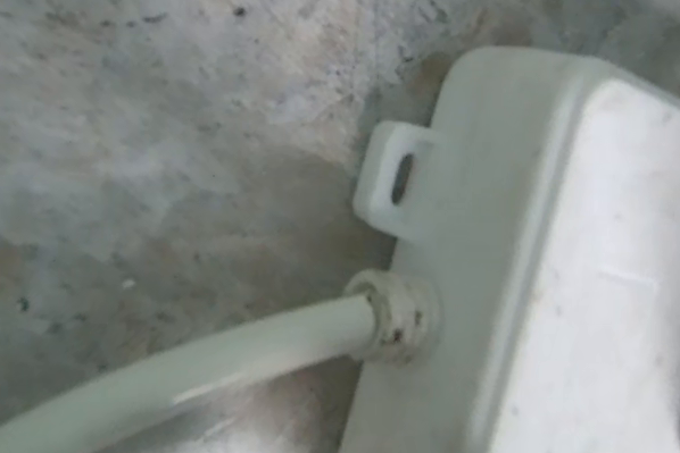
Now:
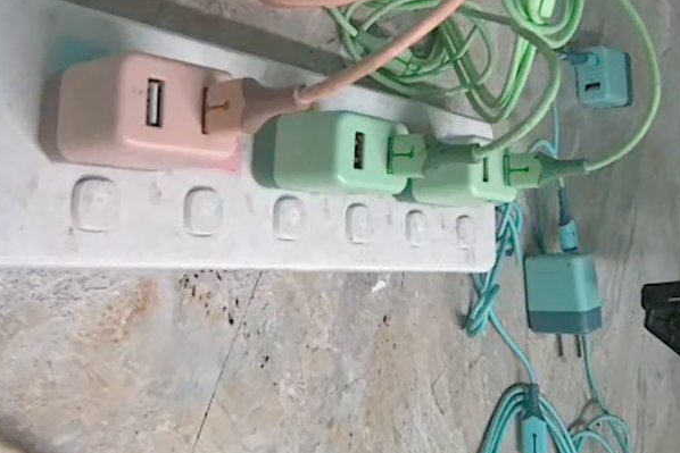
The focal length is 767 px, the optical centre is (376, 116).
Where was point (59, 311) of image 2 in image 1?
out of view
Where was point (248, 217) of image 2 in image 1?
out of view
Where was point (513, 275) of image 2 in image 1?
out of view
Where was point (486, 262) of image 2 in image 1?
out of view
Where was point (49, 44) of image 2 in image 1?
out of view
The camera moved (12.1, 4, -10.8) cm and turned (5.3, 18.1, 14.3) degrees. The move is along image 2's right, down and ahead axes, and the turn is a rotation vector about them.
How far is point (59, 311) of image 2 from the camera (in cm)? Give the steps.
Same point in image 1: out of view, so can't triangulate
Depth ≈ 26.1 cm
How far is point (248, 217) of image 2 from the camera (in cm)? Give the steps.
Same point in image 1: out of view, so can't triangulate
Depth ≈ 28.9 cm
